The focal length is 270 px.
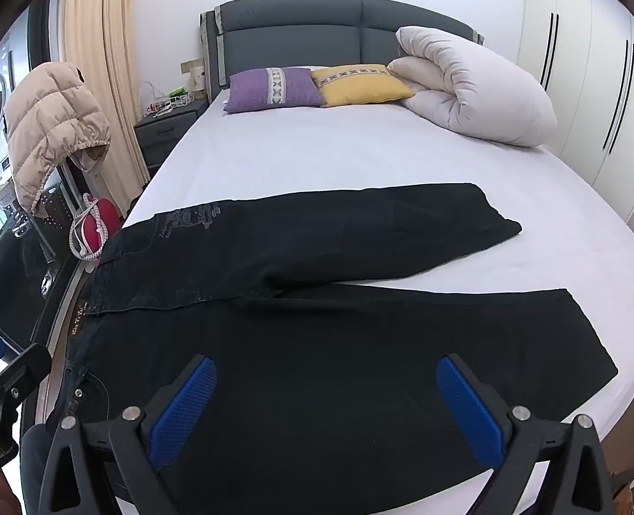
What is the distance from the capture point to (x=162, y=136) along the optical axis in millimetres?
1414

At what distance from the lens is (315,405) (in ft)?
0.73

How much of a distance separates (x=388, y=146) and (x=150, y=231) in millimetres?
601

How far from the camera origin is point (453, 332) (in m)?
0.28

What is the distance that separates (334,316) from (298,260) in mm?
81

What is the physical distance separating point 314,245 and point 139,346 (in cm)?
26.2

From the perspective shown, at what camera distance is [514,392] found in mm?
214

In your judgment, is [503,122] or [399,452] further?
[503,122]

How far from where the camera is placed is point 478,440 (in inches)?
2.32

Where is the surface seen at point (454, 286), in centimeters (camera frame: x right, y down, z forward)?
(18.5, 3.6, 33.2)

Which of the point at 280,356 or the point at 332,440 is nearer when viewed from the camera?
the point at 332,440

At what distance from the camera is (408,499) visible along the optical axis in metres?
0.15

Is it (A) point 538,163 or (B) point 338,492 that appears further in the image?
(A) point 538,163

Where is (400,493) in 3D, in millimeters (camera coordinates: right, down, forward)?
(71, 201, 157)

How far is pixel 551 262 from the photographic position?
36.4cm

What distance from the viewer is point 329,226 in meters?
0.40

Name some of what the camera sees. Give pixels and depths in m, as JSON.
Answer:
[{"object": "jeans", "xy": [325, 325], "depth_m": 0.283}]

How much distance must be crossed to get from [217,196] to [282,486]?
481 mm
